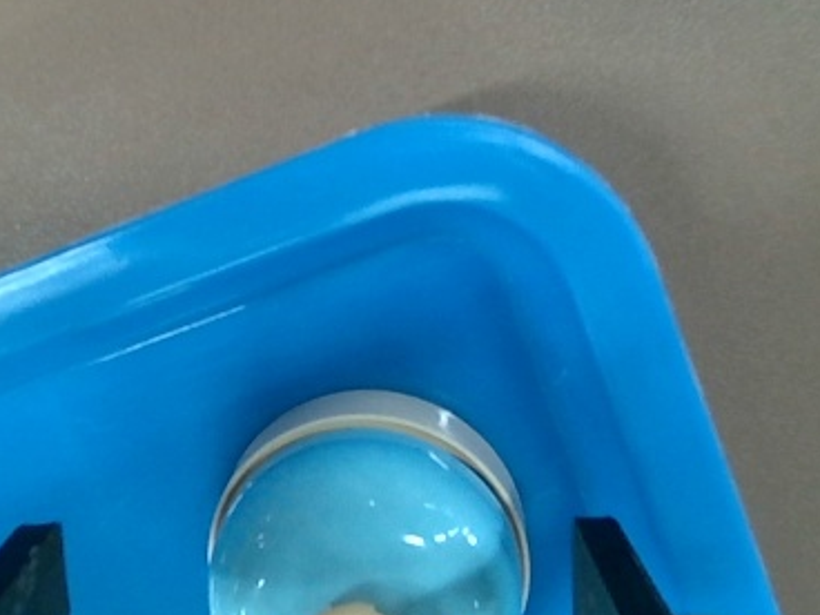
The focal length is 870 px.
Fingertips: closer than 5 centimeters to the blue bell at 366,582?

yep

